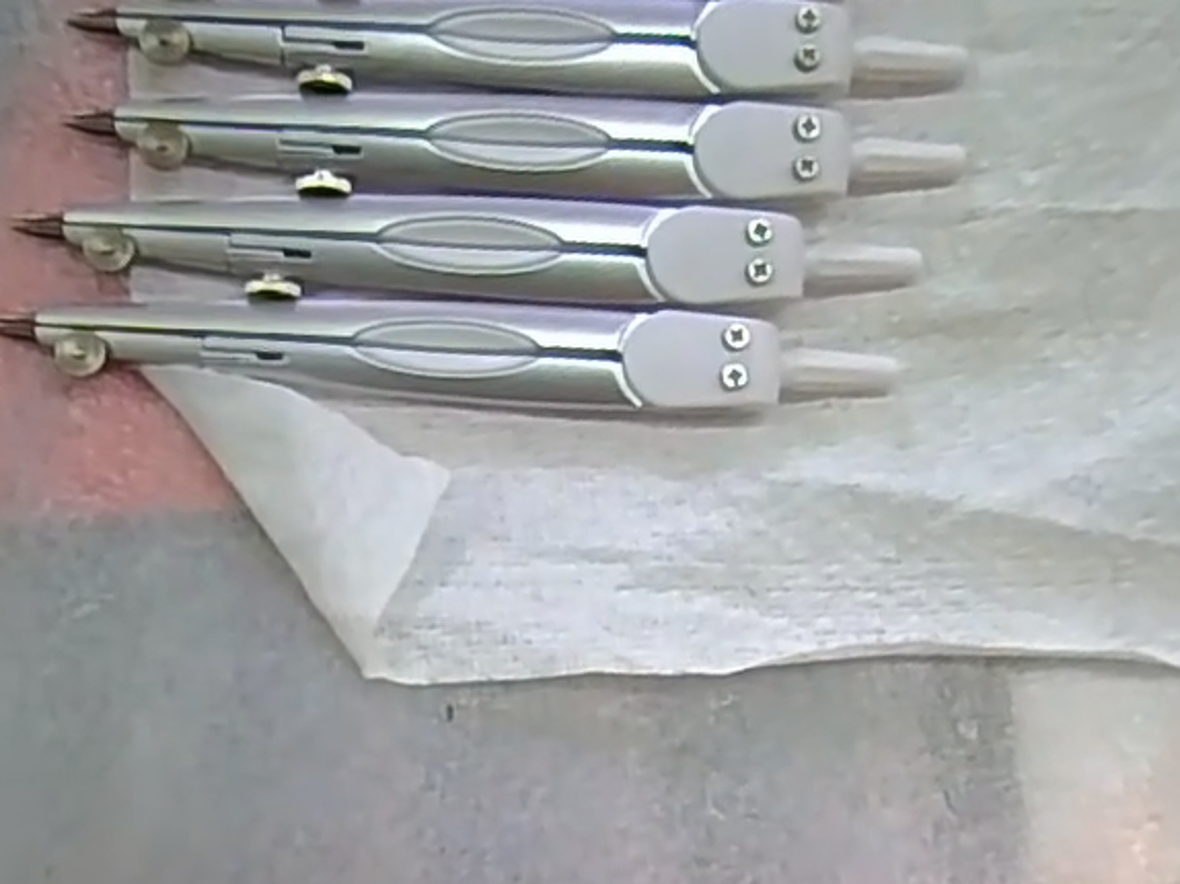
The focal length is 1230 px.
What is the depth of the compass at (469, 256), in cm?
18.1
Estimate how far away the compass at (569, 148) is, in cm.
18.3
